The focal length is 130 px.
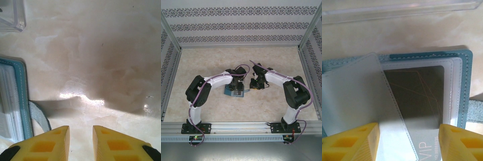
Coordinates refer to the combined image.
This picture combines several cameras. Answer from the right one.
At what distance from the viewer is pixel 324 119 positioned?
0.097 metres

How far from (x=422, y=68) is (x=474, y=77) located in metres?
0.044

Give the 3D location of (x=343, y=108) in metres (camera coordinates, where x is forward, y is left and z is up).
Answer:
(0.094, 0.042, -0.020)

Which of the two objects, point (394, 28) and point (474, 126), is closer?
point (394, 28)

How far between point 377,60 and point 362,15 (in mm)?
28

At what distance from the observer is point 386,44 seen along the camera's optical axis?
88 millimetres

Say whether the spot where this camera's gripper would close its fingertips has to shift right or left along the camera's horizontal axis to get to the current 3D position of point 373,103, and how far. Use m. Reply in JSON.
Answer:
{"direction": "left", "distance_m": 0.025}

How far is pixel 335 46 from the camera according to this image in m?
0.086

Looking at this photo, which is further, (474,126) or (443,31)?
(474,126)

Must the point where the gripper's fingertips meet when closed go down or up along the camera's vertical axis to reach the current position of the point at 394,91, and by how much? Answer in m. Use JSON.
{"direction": "up", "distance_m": 0.027}

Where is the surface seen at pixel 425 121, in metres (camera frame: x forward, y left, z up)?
(0.102, -0.018, -0.032)

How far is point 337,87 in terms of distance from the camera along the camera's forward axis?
9.0 centimetres

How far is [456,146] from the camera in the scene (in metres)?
0.061

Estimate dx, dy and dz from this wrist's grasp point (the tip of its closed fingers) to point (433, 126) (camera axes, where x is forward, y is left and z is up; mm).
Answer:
(11, -20, -2)

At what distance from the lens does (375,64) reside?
88 mm

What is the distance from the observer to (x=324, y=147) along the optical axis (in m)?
0.061

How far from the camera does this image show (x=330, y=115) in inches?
3.77

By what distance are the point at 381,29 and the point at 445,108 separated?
74mm

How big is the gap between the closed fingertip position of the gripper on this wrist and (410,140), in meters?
0.020

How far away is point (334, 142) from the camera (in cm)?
6.6

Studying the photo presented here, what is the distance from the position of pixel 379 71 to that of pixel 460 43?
0.059m

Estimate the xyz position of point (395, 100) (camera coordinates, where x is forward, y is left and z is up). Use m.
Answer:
(0.095, 0.005, -0.015)

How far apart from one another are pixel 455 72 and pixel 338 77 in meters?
0.080
